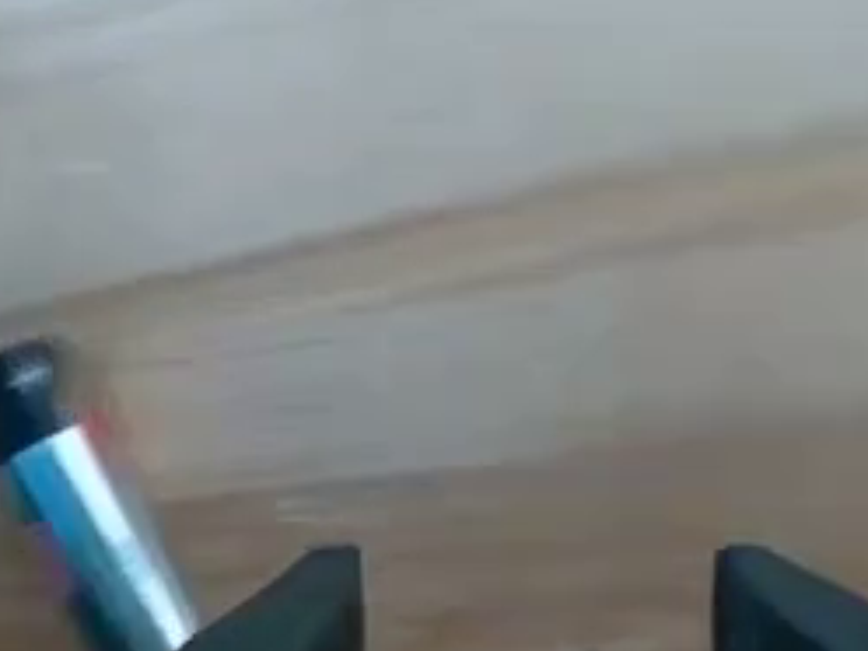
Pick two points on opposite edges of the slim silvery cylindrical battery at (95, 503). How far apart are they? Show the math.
True span ≈ 1.1 cm
Opposite edges: (48, 529), (129, 486)
Span in pixels = √((129 - 48)² + (529 - 486)²) = 92 px
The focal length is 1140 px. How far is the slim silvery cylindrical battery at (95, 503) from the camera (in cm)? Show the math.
Distance = focal length · true span / span in pixels = 1140 · 1.1 / 92 = 13.6 cm
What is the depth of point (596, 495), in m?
0.14
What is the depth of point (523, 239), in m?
0.14
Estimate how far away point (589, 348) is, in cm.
13.7
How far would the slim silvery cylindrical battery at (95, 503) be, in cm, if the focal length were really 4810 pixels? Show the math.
Distance = focal length · true span / span in pixels = 4810 · 1.1 / 92 = 57.5 cm
